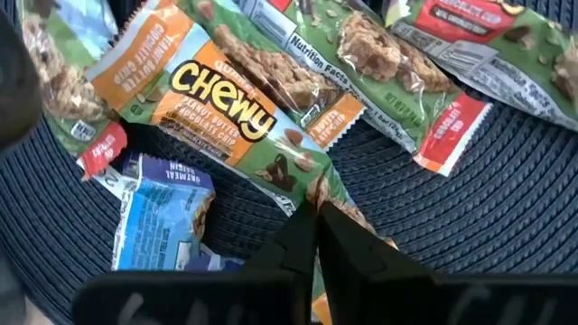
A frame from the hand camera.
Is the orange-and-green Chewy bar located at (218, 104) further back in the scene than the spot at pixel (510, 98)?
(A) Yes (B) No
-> (B) No
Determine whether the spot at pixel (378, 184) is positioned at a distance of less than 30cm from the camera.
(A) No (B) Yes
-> (B) Yes
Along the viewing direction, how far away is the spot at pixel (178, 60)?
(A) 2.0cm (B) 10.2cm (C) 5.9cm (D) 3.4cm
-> (B) 10.2cm
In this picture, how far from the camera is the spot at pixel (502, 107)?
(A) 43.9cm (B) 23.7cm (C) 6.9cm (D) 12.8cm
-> (D) 12.8cm
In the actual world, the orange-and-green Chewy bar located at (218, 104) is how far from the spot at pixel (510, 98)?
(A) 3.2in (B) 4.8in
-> (B) 4.8in
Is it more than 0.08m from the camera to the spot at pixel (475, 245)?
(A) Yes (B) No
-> (A) Yes
